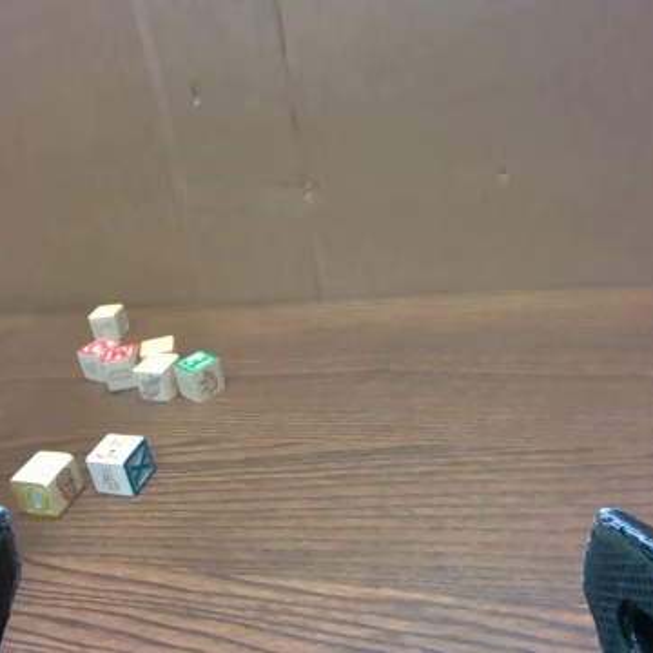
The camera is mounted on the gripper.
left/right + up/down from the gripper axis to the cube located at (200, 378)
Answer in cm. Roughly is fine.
Left 8 centimetres, down 17 centimetres.
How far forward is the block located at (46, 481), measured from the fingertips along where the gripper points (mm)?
234 millimetres.
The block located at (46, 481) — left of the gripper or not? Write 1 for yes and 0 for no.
1
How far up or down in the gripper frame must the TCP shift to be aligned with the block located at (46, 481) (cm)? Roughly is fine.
Down 18 centimetres.
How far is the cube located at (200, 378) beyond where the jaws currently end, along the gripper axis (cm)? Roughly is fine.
36 centimetres.
